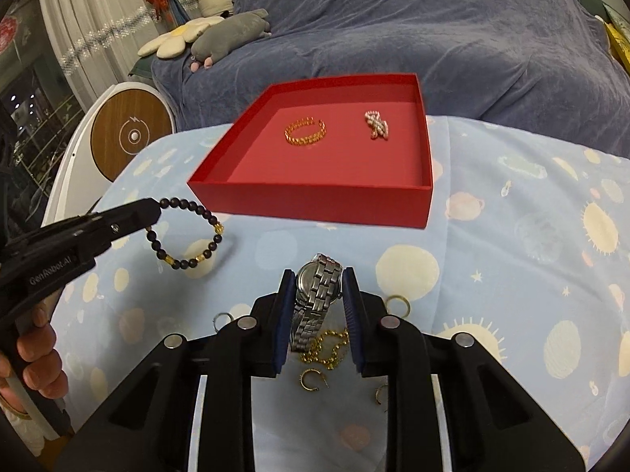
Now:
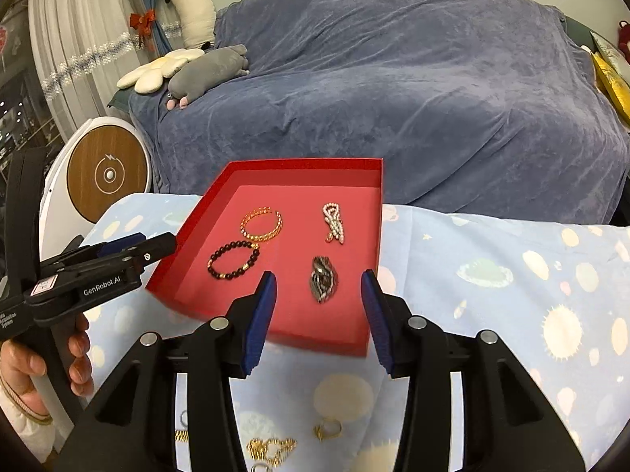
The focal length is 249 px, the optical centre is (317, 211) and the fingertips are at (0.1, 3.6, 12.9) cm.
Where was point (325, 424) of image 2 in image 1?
[390, 305]
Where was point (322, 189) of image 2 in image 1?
[361, 104]
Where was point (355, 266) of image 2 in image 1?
[402, 154]
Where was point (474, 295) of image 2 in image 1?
[516, 178]
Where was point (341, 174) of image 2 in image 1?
[379, 88]
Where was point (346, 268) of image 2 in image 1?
[393, 155]
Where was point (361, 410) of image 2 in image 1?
[429, 285]
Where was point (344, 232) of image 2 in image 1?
[387, 131]
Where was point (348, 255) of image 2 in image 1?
[394, 146]
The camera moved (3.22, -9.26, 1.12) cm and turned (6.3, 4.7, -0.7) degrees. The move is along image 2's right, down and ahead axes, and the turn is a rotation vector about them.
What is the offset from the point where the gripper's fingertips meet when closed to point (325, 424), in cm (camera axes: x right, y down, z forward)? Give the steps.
In image 1: (390, 305)
Lens distortion: too large to triangulate
Estimated depth ≈ 15.1 cm
Right of the camera ≈ 0.6 cm
Down from the camera ≈ 17.9 cm
From the fingertips = (right, down, depth) - fingertips = (0.6, 17.9, 15.1) - (0.1, 3.6, 12.9) = (0.5, 14.3, 2.2) cm
If I closed now, would that point be between the fingertips? no
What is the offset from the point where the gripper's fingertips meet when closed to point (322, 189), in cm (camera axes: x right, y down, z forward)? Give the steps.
In image 1: (361, 104)
Lens distortion: too large to triangulate
Estimated depth ≈ 36.7 cm
Right of the camera = (x - centre x) · depth / focal length = (322 - 317) · 36.7 / 249 = 0.7 cm
Down from the camera = (y - centre y) · depth / focal length = (189 - 211) · 36.7 / 249 = -3.2 cm
From the fingertips = (right, down, depth) - fingertips = (0.7, -3.2, 36.7) - (0.1, 3.6, 12.9) = (0.6, -6.8, 23.8) cm
If I closed now, would that point be between the fingertips? no
